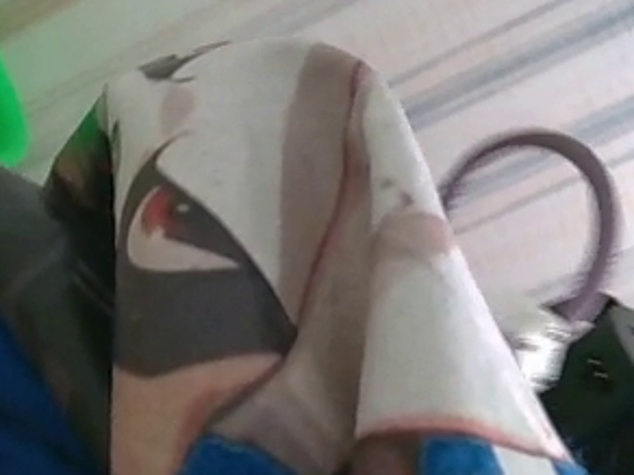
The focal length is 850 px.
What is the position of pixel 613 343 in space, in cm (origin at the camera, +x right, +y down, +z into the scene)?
(8.5, 3.1, 25.1)

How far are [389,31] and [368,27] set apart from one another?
0.059 feet

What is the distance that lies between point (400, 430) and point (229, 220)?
28 millimetres

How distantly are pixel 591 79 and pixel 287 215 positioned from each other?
0.666 meters

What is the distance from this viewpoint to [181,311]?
75 millimetres

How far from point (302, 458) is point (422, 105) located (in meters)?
0.658

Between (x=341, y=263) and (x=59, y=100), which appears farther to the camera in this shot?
(x=59, y=100)

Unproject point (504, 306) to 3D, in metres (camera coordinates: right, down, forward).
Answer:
(0.159, 0.059, 0.739)

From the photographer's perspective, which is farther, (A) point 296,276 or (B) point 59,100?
(B) point 59,100

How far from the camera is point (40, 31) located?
2.327 ft

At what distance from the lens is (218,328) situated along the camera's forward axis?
7.4cm

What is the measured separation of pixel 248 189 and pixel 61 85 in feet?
2.240

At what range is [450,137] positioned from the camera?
71.1 centimetres

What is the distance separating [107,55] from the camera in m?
0.711

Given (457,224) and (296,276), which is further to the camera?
(457,224)

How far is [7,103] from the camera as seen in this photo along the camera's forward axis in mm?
674

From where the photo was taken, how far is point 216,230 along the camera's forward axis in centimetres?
8.0

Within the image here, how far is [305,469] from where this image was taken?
0.218 ft

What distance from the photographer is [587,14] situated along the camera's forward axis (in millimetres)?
685

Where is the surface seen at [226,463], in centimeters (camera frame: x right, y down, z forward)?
(-0.7, 1.8, 6.7)

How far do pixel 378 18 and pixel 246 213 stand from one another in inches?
25.22
